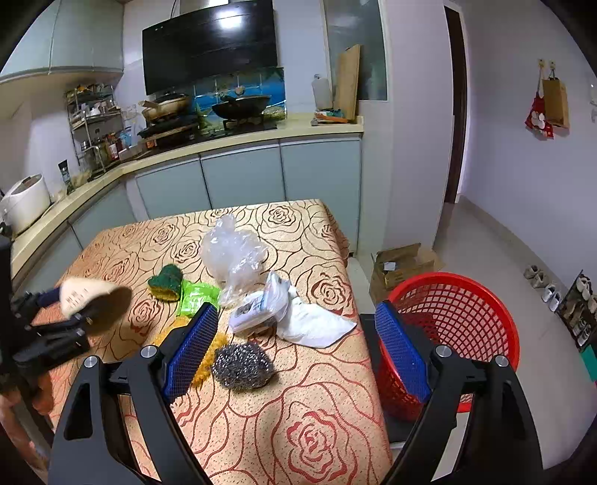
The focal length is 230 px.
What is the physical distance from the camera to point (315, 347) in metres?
0.219

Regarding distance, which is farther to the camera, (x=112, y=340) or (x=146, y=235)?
(x=146, y=235)

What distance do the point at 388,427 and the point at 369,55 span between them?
116.6 centimetres

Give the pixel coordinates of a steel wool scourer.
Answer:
[242,365]

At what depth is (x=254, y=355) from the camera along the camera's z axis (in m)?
0.176

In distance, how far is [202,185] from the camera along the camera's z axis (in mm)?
977

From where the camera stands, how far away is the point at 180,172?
0.923 m

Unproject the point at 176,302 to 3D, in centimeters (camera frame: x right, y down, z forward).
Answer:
(-16.7, 8.0, 28.1)

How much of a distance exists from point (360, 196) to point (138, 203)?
114.8 cm

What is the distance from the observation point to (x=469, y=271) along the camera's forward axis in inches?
45.41

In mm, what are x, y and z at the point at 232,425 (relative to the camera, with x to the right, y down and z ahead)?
(-57, 160, 151)

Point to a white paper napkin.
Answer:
[317, 324]

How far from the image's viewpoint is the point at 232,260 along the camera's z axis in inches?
10.75

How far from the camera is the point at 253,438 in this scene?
141 millimetres

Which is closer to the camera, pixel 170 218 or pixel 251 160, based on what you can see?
pixel 170 218

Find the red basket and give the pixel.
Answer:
[466, 317]

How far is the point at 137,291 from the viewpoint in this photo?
300 mm

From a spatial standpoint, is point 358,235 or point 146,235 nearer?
point 146,235

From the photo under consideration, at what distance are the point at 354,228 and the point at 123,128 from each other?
168.5 cm

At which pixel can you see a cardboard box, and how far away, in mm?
[403,265], 989 mm

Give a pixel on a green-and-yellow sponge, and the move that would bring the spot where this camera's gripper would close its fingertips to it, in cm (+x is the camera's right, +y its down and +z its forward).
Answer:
(166,281), offset (-18.0, 1.4, 14.7)

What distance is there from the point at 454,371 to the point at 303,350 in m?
0.180
